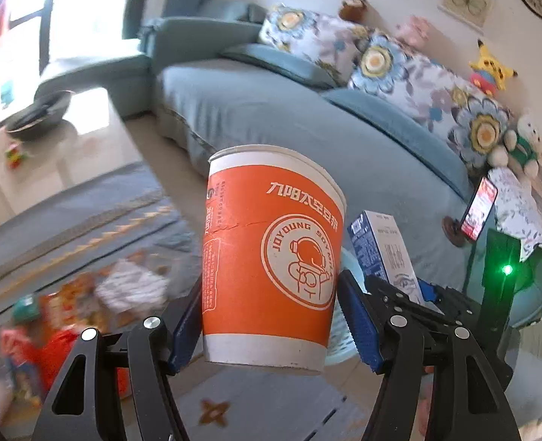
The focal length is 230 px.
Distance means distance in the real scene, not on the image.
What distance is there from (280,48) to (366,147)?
0.82 meters

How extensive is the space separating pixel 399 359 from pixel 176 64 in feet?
4.24

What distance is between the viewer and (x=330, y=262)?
0.10 metres

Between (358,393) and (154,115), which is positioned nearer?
(358,393)

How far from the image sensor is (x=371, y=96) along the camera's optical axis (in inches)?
30.12

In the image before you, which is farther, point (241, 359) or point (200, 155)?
point (200, 155)

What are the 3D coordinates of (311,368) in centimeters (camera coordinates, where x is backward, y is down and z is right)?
(-8.4, 6.3, 1.7)

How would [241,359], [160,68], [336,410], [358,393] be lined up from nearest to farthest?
[241,359], [336,410], [358,393], [160,68]

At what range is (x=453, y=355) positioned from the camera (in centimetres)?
4.9

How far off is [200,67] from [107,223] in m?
0.90

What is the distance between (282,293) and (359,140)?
67.1 cm

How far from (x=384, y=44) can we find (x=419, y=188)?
712 mm

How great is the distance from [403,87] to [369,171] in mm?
534

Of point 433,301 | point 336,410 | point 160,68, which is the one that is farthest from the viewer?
point 160,68

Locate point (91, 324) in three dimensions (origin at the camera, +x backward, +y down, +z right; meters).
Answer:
(-0.200, 0.127, -0.220)

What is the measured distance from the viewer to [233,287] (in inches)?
3.34

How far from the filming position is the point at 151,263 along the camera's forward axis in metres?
0.29

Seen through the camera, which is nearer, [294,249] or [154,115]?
[294,249]

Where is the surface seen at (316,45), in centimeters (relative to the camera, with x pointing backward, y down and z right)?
(-88.4, -84.9, 21.8)

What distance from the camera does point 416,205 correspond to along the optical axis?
0.51 metres

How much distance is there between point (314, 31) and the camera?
0.86 meters

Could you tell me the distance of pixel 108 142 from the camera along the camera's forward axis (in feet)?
1.42

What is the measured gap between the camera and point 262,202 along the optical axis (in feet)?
0.29
